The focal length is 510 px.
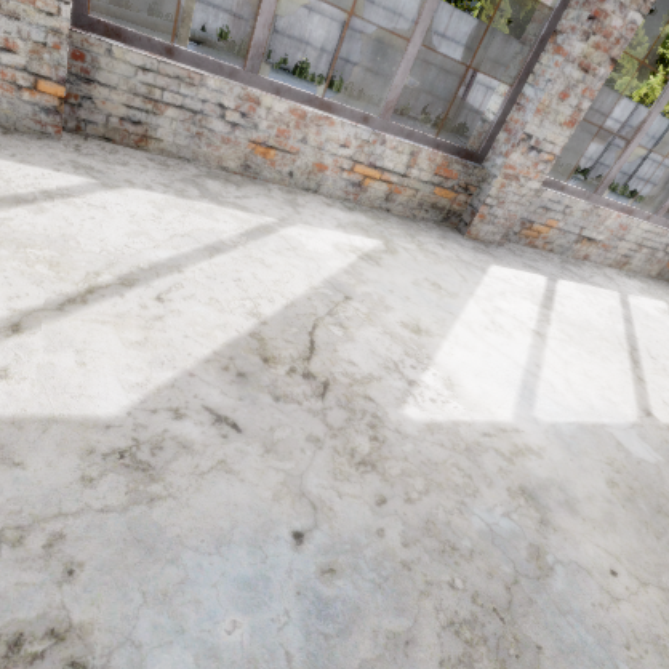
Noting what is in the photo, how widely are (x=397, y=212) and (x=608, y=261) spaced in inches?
139

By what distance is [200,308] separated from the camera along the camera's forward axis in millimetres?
2781

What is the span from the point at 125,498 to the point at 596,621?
1913mm

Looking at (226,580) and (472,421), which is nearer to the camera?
(226,580)

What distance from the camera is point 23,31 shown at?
11.0 ft

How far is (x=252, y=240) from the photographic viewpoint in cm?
367

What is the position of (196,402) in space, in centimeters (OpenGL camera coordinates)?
(-60, -30, -221)

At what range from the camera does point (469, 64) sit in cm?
2034

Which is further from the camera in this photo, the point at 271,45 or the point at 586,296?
the point at 271,45

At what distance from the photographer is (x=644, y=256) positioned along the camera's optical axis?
23.9ft

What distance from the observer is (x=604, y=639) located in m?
1.98

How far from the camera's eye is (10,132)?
11.9ft

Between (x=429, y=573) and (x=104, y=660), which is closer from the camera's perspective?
(x=104, y=660)

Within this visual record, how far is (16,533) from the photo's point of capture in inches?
59.3

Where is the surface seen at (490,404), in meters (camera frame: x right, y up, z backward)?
(0.95, -0.43, -3.09)

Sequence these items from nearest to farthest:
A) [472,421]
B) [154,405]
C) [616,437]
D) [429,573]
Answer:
[429,573]
[154,405]
[472,421]
[616,437]

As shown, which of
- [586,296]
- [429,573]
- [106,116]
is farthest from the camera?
[586,296]

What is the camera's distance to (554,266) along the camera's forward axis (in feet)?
20.1

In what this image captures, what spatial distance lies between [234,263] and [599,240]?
213 inches

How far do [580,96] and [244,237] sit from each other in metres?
3.68

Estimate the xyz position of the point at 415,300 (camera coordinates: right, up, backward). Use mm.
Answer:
(612, 253, -3895)

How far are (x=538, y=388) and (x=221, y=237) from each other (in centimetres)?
240

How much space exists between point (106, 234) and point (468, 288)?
290cm
